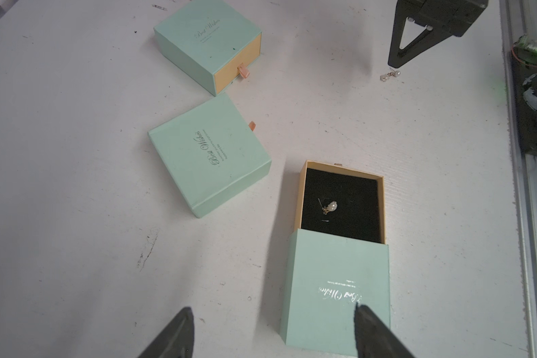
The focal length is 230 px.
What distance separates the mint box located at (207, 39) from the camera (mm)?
Its depth is about 261 millimeters.

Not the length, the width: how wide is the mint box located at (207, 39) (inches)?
4 inches wide.

